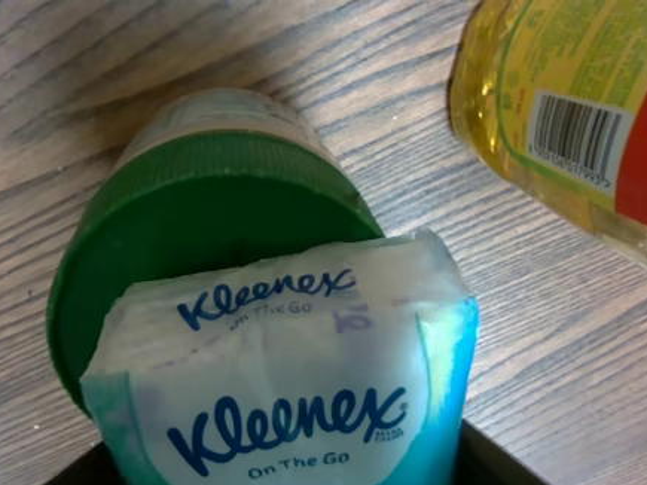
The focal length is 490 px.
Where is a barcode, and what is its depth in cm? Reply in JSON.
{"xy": [579, 131], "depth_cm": 10.3}
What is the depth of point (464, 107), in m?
0.149
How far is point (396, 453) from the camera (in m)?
0.069
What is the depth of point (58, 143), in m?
0.147
